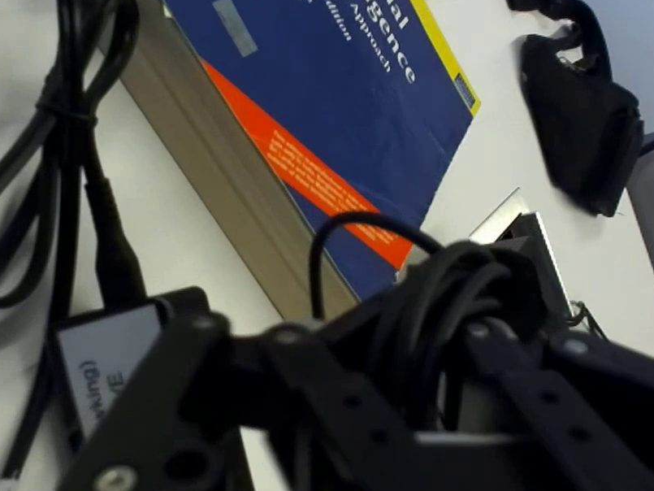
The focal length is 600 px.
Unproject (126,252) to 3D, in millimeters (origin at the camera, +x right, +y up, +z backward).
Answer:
(-71, -2, -207)

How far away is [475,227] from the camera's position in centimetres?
52.3

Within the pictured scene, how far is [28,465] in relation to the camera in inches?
7.54

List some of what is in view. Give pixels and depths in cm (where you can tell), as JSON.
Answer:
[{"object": "black adapter", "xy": [106, 360], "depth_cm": 18.7}, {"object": "tied cord", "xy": [49, 162]}, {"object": "coiled black cable", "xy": [448, 288]}]

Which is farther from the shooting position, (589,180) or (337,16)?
(589,180)

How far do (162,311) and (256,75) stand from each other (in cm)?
12.7

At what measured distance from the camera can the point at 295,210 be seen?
26.2 cm

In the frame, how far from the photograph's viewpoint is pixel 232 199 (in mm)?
271

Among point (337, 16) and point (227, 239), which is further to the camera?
point (337, 16)

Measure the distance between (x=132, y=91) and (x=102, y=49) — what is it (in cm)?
2.4

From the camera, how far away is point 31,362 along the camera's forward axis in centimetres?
20.0

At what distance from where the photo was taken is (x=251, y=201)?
0.267 metres

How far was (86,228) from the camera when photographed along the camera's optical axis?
8.80 inches

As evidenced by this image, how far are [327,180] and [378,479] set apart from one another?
0.216 metres

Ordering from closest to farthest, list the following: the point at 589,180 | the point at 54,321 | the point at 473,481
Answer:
the point at 473,481 < the point at 54,321 < the point at 589,180

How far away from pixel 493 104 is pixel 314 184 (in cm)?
41.1

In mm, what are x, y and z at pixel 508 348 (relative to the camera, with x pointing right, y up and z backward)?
(39, -22, -130)

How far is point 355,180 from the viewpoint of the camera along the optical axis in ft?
0.992
